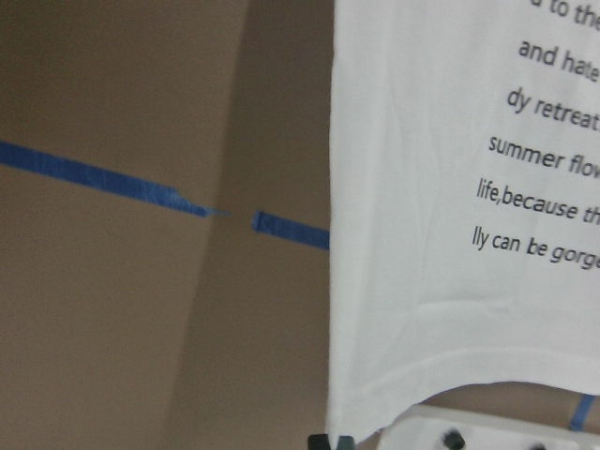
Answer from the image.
<question>Quick check: how far is pixel 432,384 from pixel 548,37 in meters? Reply in plain English.</question>
<answer>Best guess: 0.194 metres.</answer>
<question>depth from camera for pixel 306,316
Report lengths in meters. Reply in plain English.</question>
<answer>0.235 metres or so.</answer>
<question>Quick one: depth of pixel 533,129 in meters? Reply in plain English.</question>
<answer>Its depth is about 0.229 metres.</answer>
<question>Camera-to-pixel 304,308 range in meters? Reply in plain English.</question>
<answer>Maybe 0.234 metres.</answer>
